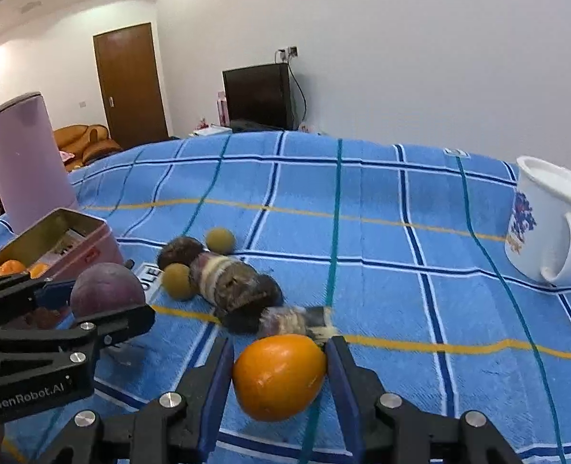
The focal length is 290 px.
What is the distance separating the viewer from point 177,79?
126.19 inches

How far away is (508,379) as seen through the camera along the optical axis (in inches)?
4.77

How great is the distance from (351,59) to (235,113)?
1099mm

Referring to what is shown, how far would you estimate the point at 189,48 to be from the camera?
2.67m

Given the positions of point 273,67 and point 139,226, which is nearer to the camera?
point 139,226

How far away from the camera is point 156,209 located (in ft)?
1.15

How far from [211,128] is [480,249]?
2.40m

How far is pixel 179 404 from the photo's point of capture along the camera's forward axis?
0.07m

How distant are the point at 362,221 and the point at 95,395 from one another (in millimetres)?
277

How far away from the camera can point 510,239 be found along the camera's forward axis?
0.750 feet

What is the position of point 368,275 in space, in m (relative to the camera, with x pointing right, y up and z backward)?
(0.065, -0.033, -0.221)

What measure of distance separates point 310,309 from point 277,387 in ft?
0.20

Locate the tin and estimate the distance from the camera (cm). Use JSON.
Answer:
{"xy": [92, 245], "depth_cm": 21.9}

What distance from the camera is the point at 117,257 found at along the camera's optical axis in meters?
0.25

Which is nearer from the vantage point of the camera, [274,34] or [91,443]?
[91,443]

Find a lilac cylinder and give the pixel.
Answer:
(25, 164)

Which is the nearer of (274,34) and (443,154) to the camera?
(443,154)

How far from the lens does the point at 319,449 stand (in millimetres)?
112

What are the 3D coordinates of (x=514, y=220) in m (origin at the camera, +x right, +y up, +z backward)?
(0.219, 0.019, -0.219)
